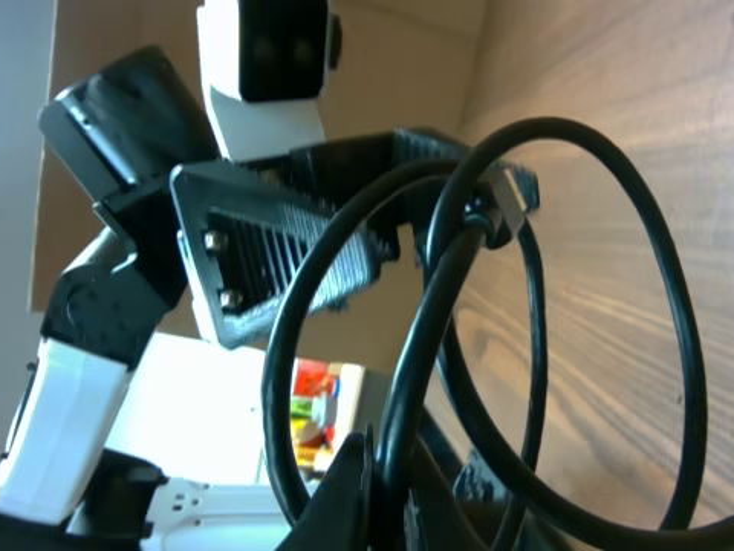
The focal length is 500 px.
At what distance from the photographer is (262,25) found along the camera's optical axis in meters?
0.19

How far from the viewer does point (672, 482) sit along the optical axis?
33.3cm

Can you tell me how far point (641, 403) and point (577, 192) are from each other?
23.6cm

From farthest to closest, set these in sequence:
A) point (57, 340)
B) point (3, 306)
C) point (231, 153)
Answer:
point (3, 306), point (57, 340), point (231, 153)

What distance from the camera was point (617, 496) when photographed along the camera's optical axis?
383mm

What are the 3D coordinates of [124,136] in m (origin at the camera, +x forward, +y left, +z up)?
(0.251, 0.121, 0.069)

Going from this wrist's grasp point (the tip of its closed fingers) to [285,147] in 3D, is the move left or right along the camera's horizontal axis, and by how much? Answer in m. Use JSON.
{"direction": "left", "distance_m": 0.038}

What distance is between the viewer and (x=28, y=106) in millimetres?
2183

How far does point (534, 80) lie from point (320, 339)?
2.136 feet

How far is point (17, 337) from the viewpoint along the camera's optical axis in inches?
91.89

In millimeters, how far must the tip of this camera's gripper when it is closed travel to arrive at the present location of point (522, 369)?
507

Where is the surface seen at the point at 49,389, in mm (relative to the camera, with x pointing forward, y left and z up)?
(319, 200, -72)

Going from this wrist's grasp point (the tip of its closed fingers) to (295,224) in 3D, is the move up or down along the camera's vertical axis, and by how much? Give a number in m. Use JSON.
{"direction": "up", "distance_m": 0.050}

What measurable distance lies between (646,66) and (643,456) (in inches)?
13.34

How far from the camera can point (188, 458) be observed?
8.374 feet

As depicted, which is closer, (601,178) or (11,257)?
(601,178)

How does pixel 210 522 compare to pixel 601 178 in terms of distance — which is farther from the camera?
pixel 601 178

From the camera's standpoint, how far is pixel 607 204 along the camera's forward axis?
1.505ft

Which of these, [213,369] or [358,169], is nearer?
[358,169]

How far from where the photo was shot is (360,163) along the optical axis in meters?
0.23

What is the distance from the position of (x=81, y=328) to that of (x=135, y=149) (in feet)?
0.37

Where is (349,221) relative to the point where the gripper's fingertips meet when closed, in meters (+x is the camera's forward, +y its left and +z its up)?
(0.014, 0.007, 0.046)

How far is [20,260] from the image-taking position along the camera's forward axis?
228.7 centimetres

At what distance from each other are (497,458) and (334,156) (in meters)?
0.16

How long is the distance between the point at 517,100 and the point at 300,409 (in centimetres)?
182.1

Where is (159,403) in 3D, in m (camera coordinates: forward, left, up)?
(2.486, 1.021, -0.631)

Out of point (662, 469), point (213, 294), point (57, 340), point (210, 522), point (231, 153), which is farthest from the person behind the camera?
point (210, 522)
